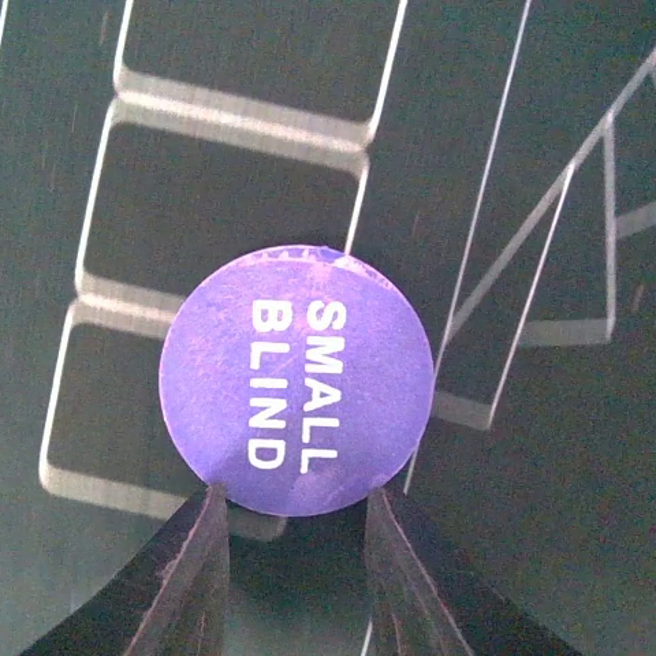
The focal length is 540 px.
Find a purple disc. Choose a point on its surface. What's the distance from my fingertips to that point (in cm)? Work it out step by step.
Where the fingertips would meet: pixel (298, 515), depth ≈ 9.6 cm
Purple disc: pixel (298, 368), depth ≈ 8.7 cm
Forward = object depth − fingertip depth = 8.7 − 9.6 = -0.9 cm
Right of the fingertips ≈ 0.0 cm
Down from the fingertips ≈ -2.7 cm
Straight-line distance = √(forward² + right² + down²) = √((-0.9)² + 0.0² + (-2.7)²) = 2.8 cm
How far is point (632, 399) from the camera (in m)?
0.095
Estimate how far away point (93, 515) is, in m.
0.097
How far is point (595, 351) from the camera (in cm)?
9.4
